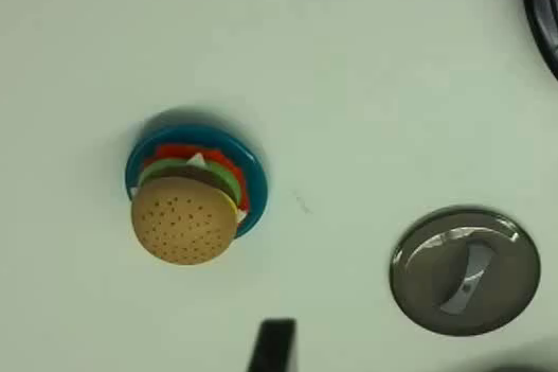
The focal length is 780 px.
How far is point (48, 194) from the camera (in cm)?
56.4
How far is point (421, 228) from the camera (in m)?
0.57
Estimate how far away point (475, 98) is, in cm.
51.6
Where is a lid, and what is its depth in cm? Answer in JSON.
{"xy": [467, 260], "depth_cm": 57.6}
